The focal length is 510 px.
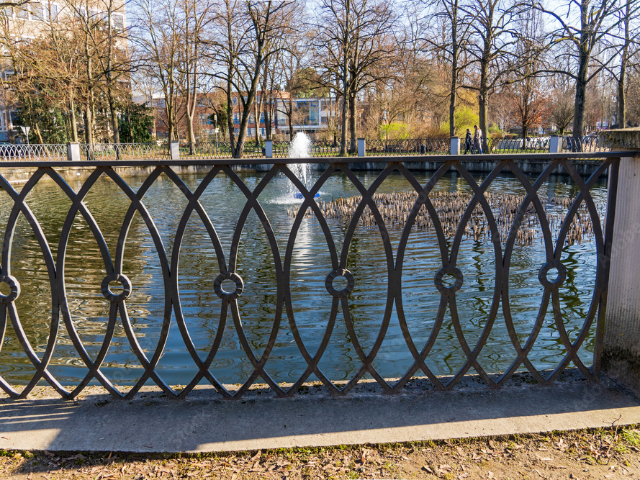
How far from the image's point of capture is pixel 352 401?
2.32m

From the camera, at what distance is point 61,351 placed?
4.55 metres

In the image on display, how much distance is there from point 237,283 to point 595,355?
178 centimetres

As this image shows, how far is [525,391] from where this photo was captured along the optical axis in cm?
238

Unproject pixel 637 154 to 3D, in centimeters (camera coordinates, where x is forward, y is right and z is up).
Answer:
(222, 139, 37)

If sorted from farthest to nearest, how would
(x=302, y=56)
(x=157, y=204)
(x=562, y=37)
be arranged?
1. (x=302, y=56)
2. (x=562, y=37)
3. (x=157, y=204)

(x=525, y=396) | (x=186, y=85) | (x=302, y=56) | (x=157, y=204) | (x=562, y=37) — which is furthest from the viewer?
(x=186, y=85)

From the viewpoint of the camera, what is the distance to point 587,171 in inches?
795

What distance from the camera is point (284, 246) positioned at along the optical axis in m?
8.50

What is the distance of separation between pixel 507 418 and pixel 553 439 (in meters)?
0.19

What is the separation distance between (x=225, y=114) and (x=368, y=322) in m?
49.8

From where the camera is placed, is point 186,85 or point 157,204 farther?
point 186,85

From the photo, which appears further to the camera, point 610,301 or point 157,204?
point 157,204

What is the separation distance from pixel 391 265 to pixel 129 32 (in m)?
37.0

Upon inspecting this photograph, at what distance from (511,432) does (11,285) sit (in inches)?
87.9

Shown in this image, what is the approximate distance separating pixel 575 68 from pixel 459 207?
22270 mm

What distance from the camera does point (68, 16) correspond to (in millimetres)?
30967

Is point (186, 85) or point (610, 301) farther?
point (186, 85)

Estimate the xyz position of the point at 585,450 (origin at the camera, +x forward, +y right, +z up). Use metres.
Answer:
(1.97, 1.03, -0.81)

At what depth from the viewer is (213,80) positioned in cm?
3308

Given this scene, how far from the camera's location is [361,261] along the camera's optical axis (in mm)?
7638

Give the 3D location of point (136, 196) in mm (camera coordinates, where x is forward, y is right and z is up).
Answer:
(2283, -826, 194)

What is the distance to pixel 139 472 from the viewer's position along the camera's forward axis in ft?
6.11
